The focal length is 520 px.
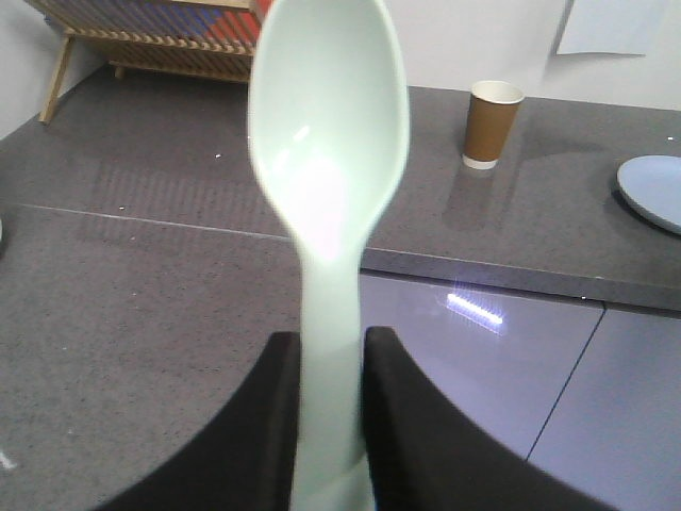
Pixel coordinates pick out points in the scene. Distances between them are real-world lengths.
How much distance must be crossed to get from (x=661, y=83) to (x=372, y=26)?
123.0 cm

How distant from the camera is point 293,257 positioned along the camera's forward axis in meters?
0.737

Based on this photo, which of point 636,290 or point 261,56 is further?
point 636,290

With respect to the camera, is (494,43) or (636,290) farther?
(494,43)

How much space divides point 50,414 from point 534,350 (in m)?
0.669

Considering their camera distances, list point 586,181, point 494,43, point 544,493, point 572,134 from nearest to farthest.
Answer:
point 544,493 → point 586,181 → point 572,134 → point 494,43

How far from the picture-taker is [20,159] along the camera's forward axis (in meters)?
0.923

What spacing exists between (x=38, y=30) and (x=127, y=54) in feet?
0.538

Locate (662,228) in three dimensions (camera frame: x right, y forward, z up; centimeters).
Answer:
(51.2, 81.4, 0.6)

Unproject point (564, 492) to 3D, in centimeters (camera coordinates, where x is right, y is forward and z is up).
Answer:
(2.8, 6.2, -3.0)

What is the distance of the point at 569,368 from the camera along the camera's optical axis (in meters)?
0.840

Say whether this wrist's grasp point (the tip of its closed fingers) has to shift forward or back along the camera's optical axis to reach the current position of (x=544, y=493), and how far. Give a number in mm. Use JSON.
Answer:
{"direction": "back", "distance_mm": 59}

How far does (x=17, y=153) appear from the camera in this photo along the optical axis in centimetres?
93.5

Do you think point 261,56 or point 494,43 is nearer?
point 261,56

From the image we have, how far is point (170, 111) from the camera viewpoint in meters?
1.082

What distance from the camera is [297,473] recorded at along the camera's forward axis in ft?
0.407

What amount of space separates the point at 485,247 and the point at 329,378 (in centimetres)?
69.2

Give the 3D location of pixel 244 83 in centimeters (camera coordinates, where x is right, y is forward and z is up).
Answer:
(-19.0, 119.2, 33.6)

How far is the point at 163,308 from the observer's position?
65.5 centimetres

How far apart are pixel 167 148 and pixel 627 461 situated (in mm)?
1011

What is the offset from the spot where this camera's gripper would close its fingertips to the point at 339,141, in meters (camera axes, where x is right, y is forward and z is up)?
(0.003, 0.027, 0.056)

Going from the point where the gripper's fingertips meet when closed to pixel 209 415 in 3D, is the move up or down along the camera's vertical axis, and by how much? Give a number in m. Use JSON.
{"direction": "down", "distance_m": 0.158}

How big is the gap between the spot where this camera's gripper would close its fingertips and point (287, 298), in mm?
559

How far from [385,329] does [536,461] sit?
105.0 cm

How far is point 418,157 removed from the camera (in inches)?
37.99

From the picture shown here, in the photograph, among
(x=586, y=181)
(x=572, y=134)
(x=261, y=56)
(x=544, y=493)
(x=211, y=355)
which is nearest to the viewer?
(x=544, y=493)

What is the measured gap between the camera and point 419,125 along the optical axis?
106.1 centimetres
